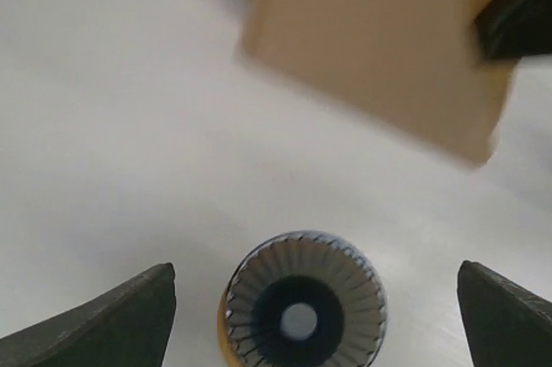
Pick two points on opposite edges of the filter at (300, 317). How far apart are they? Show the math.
Actual span ≈ 10.0 cm
Edge pixels: (229, 282), (376, 355)
Span in pixels = sqrt((376 - 229)^2 + (355 - 282)^2) = 164 px
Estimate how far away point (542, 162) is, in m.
0.541
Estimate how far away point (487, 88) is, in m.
0.194
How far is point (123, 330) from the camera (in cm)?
11.0
